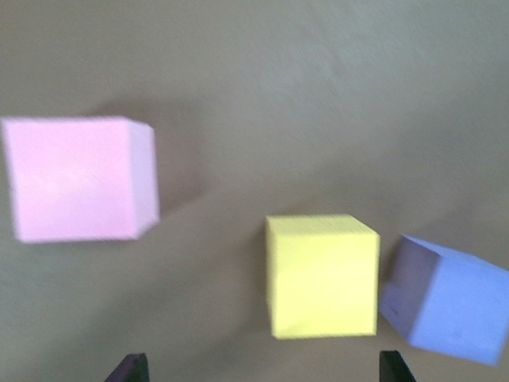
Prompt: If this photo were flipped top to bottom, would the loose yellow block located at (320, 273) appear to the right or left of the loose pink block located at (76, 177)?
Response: right

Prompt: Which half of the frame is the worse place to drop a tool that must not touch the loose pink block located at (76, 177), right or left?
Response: left

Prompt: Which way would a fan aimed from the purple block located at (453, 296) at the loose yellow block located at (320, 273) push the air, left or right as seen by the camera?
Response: left

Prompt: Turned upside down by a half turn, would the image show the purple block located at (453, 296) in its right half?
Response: no

